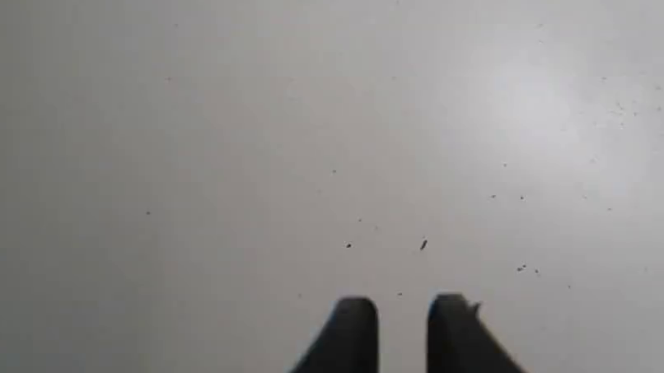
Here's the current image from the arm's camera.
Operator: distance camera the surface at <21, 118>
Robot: 12.1 inches
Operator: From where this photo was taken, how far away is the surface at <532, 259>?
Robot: 11.0 inches
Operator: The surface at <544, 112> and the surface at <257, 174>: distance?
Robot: 4.7 inches
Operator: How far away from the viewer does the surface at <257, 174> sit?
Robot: 11.6 inches
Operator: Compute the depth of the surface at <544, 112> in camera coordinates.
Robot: 11.9 inches
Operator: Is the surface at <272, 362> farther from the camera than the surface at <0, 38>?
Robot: No
